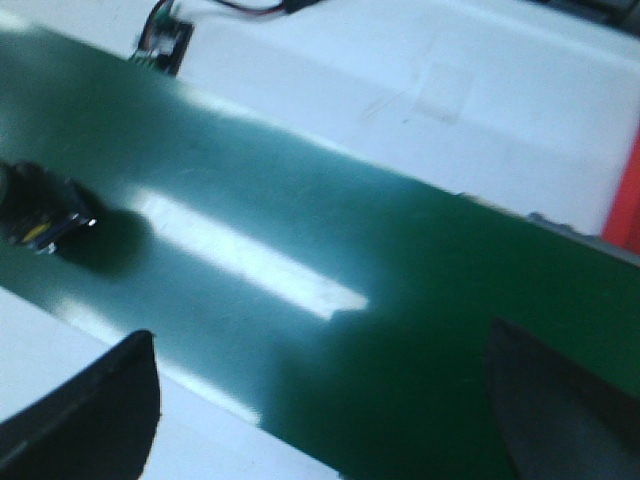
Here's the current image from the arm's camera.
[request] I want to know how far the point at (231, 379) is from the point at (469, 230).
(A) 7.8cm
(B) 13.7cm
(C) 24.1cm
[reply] B
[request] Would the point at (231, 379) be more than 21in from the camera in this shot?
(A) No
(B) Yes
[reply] A
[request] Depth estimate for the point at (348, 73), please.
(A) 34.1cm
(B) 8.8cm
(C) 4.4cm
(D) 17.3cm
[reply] A
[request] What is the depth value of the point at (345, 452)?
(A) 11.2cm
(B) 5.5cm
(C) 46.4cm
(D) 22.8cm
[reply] D
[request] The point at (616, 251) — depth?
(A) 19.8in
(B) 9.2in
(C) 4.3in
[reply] B
